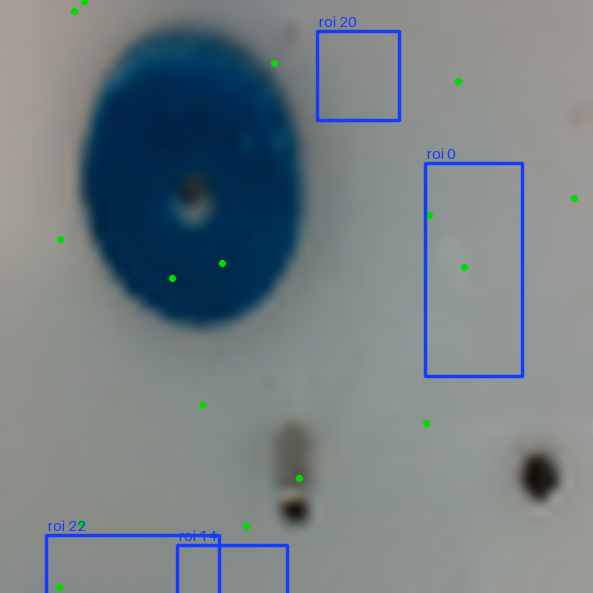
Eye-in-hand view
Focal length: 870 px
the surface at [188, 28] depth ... 30 cm.
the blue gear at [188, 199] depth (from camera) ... 30 cm.
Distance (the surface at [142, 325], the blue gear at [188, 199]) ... 7 cm.
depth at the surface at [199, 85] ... 28 cm.
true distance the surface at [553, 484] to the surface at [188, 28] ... 22 cm.
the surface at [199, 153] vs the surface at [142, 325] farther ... The surface at [142, 325].
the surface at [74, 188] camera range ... 34 cm.
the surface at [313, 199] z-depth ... 30 cm.
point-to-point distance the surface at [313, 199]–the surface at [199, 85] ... 6 cm.
